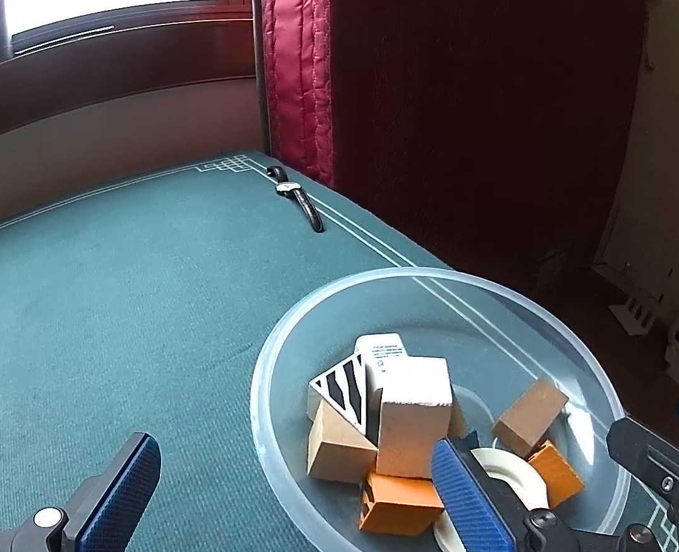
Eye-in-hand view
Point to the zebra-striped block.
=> (347, 392)
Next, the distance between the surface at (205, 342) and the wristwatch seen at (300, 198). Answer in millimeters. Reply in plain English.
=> The actual distance between the surface at (205, 342) and the wristwatch seen at (300, 198) is close to 226 mm.
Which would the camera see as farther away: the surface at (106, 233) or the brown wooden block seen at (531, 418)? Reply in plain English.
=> Looking at the surface at (106, 233) and the brown wooden block seen at (531, 418), the one further back is the surface at (106, 233).
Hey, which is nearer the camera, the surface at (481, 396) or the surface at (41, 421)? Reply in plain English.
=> Out of the surface at (481, 396) and the surface at (41, 421), closest to the camera is the surface at (41, 421).
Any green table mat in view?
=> Yes.
